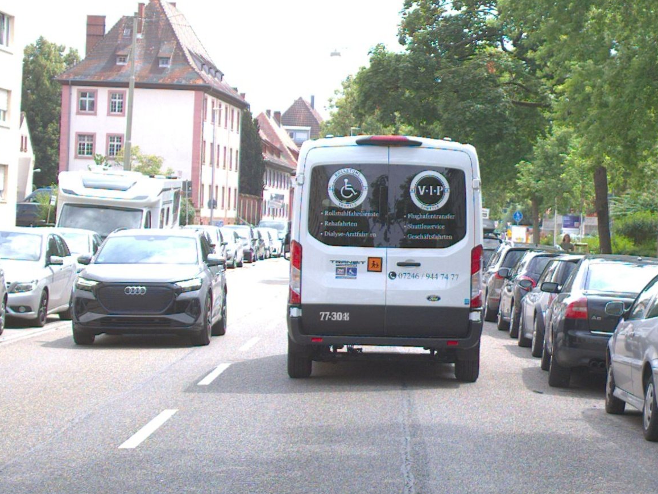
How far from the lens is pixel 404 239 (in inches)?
745

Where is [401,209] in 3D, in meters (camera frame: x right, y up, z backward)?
(0.71, 0.36, -18.98)

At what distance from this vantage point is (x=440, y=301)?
18868mm

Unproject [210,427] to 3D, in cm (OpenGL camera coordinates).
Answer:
(-95, -143, -1556)

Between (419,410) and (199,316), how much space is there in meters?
10.1

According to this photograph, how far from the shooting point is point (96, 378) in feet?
70.1

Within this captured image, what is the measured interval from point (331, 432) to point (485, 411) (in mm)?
2678

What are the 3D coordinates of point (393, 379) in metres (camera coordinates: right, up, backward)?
(0.70, -1.42, -20.96)

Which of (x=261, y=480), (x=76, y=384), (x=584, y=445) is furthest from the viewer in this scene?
(x=76, y=384)

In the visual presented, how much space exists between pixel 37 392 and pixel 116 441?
16.2 ft

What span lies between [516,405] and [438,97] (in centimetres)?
4594

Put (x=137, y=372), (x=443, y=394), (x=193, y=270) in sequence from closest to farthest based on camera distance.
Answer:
(x=443, y=394) < (x=137, y=372) < (x=193, y=270)

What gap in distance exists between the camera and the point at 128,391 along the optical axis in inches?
771

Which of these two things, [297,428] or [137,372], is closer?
[297,428]

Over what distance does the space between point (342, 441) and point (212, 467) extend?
1.86 metres

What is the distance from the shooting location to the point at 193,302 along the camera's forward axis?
2702cm

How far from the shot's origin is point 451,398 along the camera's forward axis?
18567 millimetres

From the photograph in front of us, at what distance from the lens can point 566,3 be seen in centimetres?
3752

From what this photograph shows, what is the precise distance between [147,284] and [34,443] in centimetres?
1264

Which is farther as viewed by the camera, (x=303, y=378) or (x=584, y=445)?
(x=303, y=378)

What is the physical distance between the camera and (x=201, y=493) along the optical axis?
11.6 metres

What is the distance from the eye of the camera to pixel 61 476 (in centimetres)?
1228

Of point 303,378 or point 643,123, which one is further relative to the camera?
point 643,123
